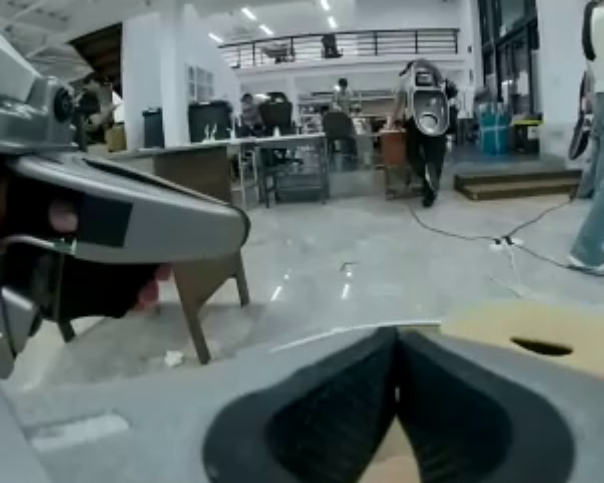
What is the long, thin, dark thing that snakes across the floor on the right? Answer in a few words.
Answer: An electrical cable
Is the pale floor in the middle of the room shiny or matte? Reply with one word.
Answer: Shiny
i need the depth for pixel (318, 253)
Answer: Around 215 cm
If I'm looking through this camera, how far away is pixel (173, 313)?
Answer: Around 161 cm
quick check: pixel (165, 349) or pixel (291, 277) closer to cam?
Answer: Pixel (165, 349)
Between the spot @ (546, 335) and pixel (400, 257), how much farther out is the latter?
Answer: Around 161 cm
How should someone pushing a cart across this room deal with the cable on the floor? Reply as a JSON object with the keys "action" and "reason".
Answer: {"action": "move the cable aside or steer around it", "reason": "it could snag the wheels or trip someone"}
